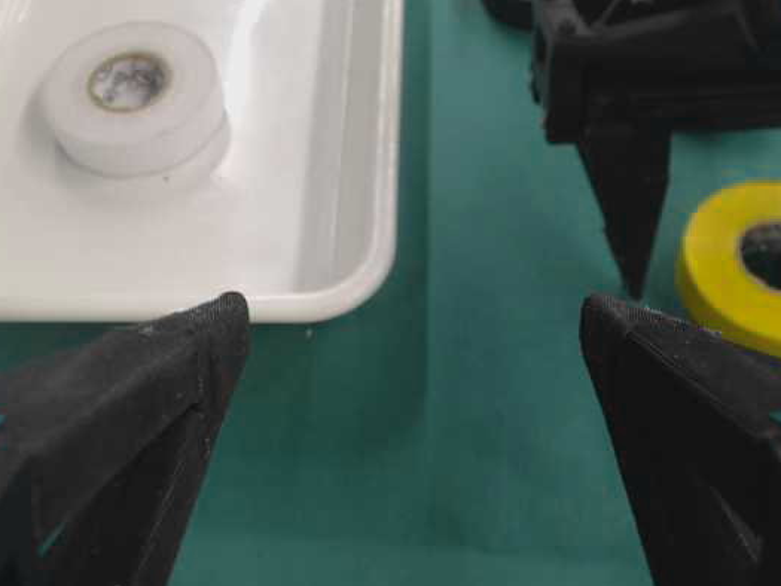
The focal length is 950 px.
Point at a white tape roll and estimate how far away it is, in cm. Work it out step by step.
Pixel: (133, 97)
Endpoints: (56, 139), (213, 60)
Size in the image = √((213 - 56)² + (139 - 60)²) = 176 px
Actual size ≈ 7.5 cm
Depth = focal length · actual size / size in the image = 950 · 7.5 / 176 = 40.5 cm
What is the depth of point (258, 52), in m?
0.453
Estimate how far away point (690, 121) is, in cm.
26.9
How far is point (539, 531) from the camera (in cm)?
32.3
